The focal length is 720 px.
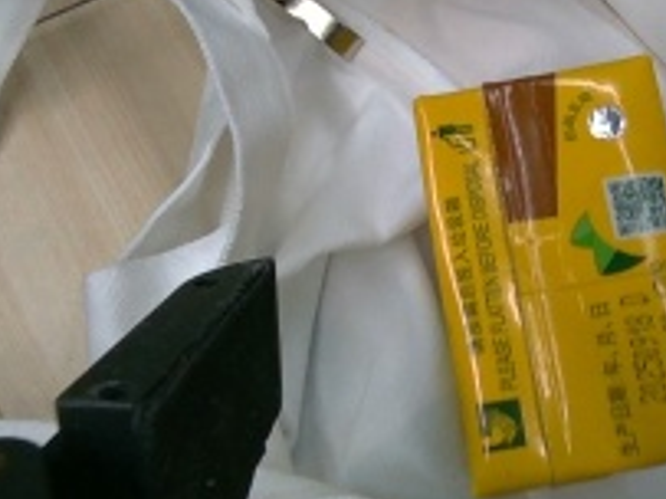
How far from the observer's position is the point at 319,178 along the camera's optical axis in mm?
196

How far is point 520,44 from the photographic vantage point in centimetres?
20.6

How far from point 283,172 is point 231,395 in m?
0.114

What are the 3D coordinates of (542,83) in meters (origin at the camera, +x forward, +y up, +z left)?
(0.111, 0.027, -0.034)

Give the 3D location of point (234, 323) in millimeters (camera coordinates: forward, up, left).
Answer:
(85, -8, 11)

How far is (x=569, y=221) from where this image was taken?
0.103 meters

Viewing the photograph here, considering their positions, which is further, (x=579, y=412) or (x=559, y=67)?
(x=559, y=67)

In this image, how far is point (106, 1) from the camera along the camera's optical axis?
0.259 metres

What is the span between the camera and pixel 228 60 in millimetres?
168

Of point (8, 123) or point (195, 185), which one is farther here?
point (8, 123)

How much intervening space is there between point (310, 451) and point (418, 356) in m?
0.041

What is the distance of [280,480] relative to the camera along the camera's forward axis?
6.53 inches

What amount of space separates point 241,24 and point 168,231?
0.053m

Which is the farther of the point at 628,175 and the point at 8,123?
the point at 8,123

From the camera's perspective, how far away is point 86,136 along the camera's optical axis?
0.245 metres

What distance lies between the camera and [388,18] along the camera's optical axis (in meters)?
0.218

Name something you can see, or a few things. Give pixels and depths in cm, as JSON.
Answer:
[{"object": "yellow juice box", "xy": [569, 280], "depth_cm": 10.1}]
